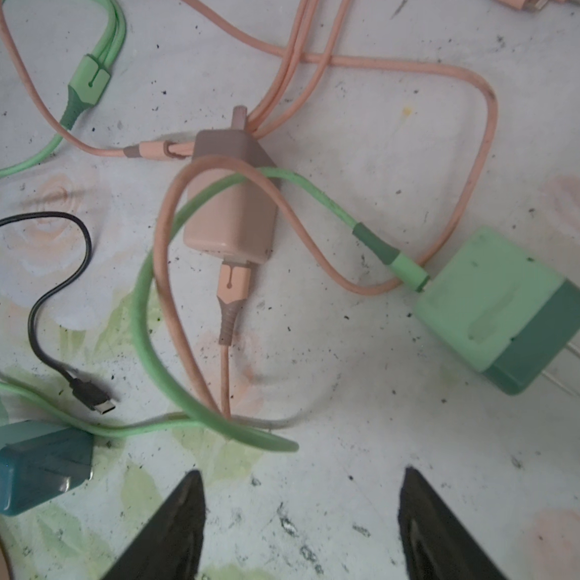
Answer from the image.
left or right the teal charger at column 13, row 464: left
fingertip plane to the teal charger at column 13, row 464: 41 mm
